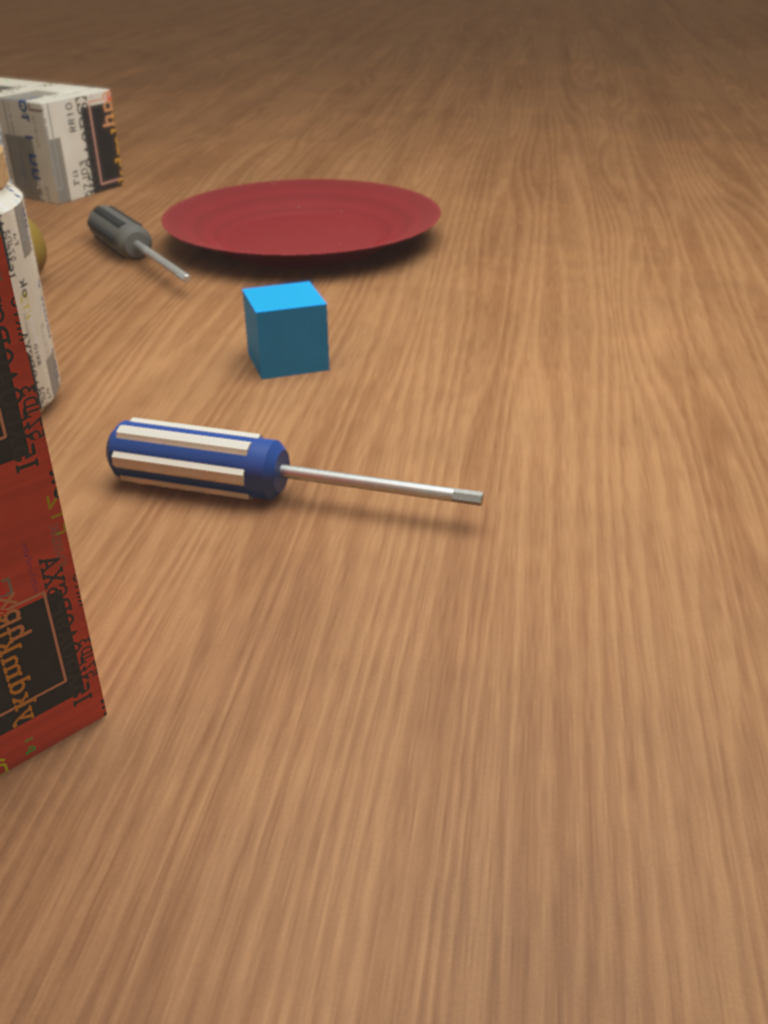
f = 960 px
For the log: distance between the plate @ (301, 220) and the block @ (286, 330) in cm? 24.3 centimetres.
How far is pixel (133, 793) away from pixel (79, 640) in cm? 4.0 centimetres.
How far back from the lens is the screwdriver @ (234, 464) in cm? 33.5 centimetres.
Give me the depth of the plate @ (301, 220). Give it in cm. 64.2 centimetres.
